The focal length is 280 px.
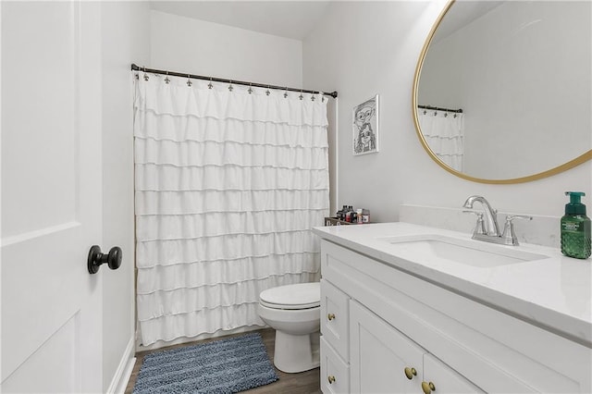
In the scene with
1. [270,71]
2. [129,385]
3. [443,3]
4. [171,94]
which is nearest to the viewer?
[443,3]

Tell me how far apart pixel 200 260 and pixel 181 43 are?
1.92 metres

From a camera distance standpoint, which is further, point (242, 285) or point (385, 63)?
point (242, 285)

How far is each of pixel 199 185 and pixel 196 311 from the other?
2.92ft

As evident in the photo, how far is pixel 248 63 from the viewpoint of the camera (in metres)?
2.76

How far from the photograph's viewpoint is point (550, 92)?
0.95 meters

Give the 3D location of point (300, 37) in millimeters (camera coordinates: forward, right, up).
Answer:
(2881, 42, 1620)

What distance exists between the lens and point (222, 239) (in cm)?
206

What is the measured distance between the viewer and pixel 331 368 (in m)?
1.29

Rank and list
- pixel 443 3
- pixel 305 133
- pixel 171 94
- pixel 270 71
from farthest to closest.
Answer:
pixel 270 71
pixel 305 133
pixel 171 94
pixel 443 3

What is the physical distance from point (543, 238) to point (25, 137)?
4.47ft

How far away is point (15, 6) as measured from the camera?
0.41 meters

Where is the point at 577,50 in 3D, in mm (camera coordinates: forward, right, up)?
(884, 878, 457)

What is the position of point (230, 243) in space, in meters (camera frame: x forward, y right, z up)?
(2.08, -0.48, -0.34)

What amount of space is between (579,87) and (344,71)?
152 cm

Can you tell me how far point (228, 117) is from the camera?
6.70ft

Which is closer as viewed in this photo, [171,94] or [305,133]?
[171,94]

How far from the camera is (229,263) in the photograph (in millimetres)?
2086

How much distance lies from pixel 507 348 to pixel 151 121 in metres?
2.04

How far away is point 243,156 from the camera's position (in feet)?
6.87

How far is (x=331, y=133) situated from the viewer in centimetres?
240

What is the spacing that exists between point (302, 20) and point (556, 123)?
228cm
